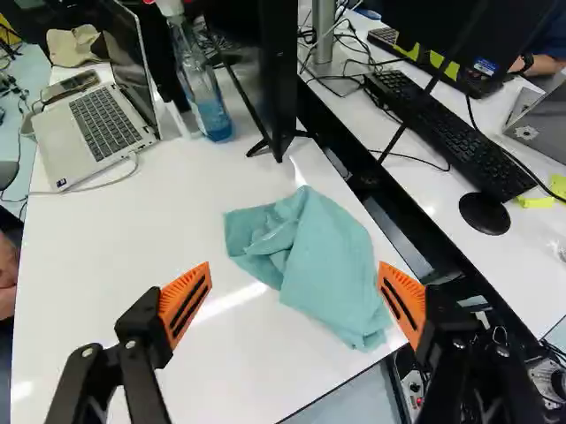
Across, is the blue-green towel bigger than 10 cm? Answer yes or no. Yes.
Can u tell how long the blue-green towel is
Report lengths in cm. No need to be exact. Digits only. 29
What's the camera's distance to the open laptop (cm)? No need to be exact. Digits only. 50
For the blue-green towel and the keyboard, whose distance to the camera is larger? keyboard
